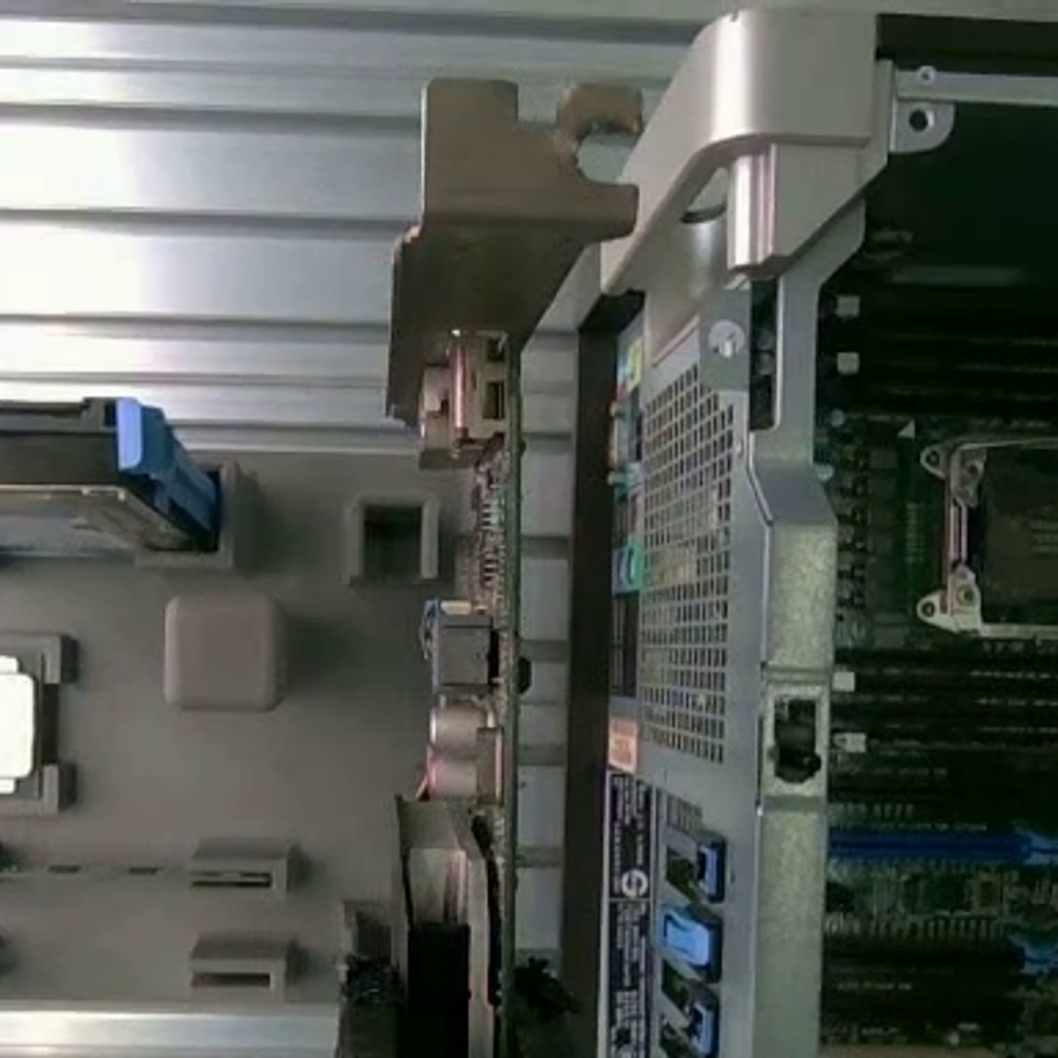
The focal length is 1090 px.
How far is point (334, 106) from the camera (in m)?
0.411
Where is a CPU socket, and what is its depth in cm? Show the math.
Location: (1053, 549)
Endpoints: (1046, 439), (1046, 637)
Span in the image = 637 − 439 = 198 px
Actual span ≈ 7.4 cm
Distance from the camera = focal length × actual span ÷ span in the image = 1090 × 7.4 ÷ 198 = 40.7 cm
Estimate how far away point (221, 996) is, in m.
0.391
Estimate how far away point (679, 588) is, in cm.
32.2
